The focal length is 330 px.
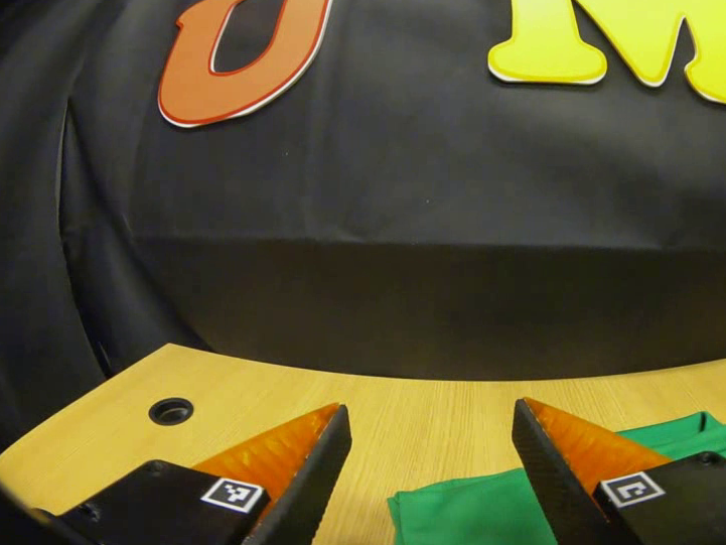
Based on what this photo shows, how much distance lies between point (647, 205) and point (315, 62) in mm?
342

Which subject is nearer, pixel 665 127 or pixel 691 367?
pixel 665 127

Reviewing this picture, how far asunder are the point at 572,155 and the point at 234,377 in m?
0.426

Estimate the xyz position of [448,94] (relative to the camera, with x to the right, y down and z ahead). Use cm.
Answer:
(6.3, -16.6, 22.0)

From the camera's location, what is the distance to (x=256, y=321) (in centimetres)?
34.1

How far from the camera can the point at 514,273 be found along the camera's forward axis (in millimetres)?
236

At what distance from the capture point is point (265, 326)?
0.340 metres

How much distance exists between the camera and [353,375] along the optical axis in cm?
34.1

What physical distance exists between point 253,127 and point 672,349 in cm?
53.2

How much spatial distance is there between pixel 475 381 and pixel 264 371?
24.1 cm

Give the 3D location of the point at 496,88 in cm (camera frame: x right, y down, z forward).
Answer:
(10.0, -17.1, 20.5)

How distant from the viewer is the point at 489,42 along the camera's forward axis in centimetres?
19.9

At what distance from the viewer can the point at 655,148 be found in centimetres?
16.1

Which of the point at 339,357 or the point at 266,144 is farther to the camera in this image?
the point at 339,357

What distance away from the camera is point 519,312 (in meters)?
0.254

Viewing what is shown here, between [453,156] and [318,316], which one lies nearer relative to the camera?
[453,156]

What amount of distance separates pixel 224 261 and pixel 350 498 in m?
0.277

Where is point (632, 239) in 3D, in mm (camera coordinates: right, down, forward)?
(208, -28, 186)

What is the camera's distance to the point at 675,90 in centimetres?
14.0

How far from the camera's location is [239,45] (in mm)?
279

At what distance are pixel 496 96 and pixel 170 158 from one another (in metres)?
0.363
